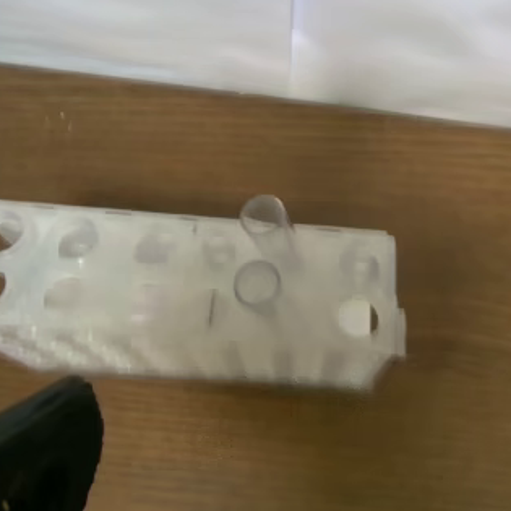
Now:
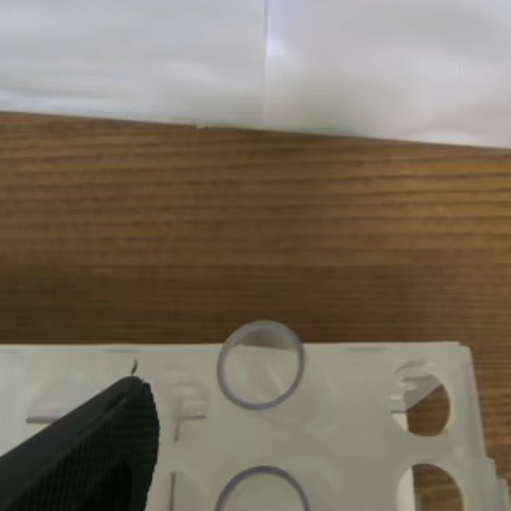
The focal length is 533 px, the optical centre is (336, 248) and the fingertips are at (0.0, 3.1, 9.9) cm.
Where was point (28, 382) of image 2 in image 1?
[134, 235]
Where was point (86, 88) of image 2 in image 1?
[160, 61]
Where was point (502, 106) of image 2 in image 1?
[469, 90]
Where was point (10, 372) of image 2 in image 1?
[125, 227]
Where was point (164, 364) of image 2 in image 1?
[212, 230]
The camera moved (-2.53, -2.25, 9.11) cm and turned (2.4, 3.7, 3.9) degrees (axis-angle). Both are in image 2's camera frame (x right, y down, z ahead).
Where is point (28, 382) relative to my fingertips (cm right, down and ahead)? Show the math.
Match in image 1: (134, 235)
Lens distortion: small
Without the rotation = (134, 235) rotated by (-2.4, -3.7, -3.9) degrees = (94, 273)
Disparity in y = 273 - 382 = -109 px
Pixels from centre = 273 - 248 = 25 px
Depth = (focal length · move down - pixels from centre · move ahead) / disparity = (533 · (-2.25) - 25 · 9.11) / (-109) = (-1199.25 - 227.75) / (-109) = -1427 / (-109) = 13.1 cm
Right of the camera = (x - centre x) · depth / focal length = (28 - 336) · 13.1 / 533 = -7.6 cm
Down from the camera = (y - centre y) · depth / focal length = (382 - 248) · 13.1 / 533 = 3.3 cm
Offset = (right, down, depth) - fingertips = (-7.6, 3.3, 13.1) - (0.0, 3.1, 9.9) = (-7.6, 0.2, 3.2) cm
Would closing now pinch that exact spot? no
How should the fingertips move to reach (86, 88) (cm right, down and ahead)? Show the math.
Match in image 1: (160, 61)
Lens distortion: small
Without the rotation = (160, 61) rotated by (-2.4, -3.7, -3.9) degrees = (112, 95)
Disparity in x = 112 - 86 = 26 px
Pixels from centre = 112 - 336 = -224 px
Depth = (focal length · move right - pixels from centre · move ahead) / disparity = (533 · (-2.53) - (-224) · 9.11) / 26 = (-1348.49 - (-2040.64)) / 26 = 692.15 / 26 = 26.6 cm
Right of the camera = (x - centre x) · depth / focal length = (86 - 336) · 26.6 / 533 = -12.5 cm
Down from the camera = (y - centre y) · depth / focal length = (88 - 248) · 26.6 / 533 = -8.0 cm
Offset = (right, down, depth) - fingertips = (-12.5, -8.0, 26.6) - (0.0, 3.1, 9.9) = (-12.5, -11.1, 16.7) cm
Would closing now pinch that exact spot? no
